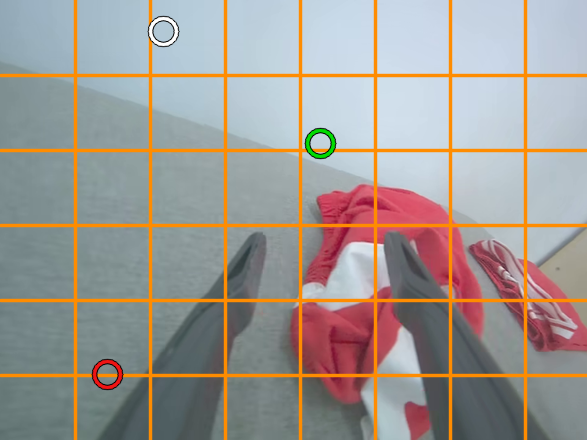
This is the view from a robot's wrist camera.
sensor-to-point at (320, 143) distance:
24.3 inches
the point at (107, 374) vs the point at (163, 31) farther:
The point at (163, 31)
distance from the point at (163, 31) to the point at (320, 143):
12.6 inches
